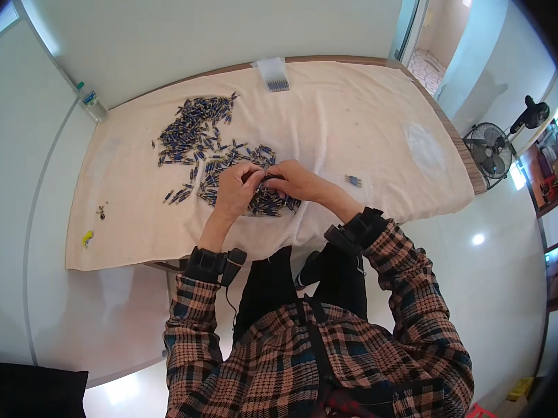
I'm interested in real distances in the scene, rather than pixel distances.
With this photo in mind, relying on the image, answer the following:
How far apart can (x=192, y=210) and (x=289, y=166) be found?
0.233m

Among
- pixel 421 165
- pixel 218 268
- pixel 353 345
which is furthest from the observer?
pixel 421 165

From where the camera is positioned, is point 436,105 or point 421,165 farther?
point 436,105

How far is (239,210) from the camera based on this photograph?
0.356m

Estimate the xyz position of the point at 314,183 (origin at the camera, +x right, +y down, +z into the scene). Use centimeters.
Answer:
(5.9, -4.2, 34.9)

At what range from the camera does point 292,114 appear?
552mm

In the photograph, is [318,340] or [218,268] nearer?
[318,340]

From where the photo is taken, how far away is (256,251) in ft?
1.397

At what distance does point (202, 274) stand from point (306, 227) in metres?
0.223

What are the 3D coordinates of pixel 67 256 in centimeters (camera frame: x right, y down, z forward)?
(-65.5, 14.9, 40.8)

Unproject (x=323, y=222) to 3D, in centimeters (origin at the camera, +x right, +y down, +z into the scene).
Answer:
(9.2, 2.9, 43.8)

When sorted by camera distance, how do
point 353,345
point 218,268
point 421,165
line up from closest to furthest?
point 353,345
point 218,268
point 421,165

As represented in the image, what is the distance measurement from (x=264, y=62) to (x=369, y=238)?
0.638 metres

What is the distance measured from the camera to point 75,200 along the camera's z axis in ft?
1.588

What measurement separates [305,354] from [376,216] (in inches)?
9.37

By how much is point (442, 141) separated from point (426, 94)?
284 mm

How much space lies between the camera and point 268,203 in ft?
1.473

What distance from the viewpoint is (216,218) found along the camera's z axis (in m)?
0.345

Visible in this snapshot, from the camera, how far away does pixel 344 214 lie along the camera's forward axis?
344 millimetres

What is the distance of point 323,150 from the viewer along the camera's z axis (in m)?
0.503

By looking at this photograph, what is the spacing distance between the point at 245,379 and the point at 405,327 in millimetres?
239

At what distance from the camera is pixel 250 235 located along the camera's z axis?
17.06 inches
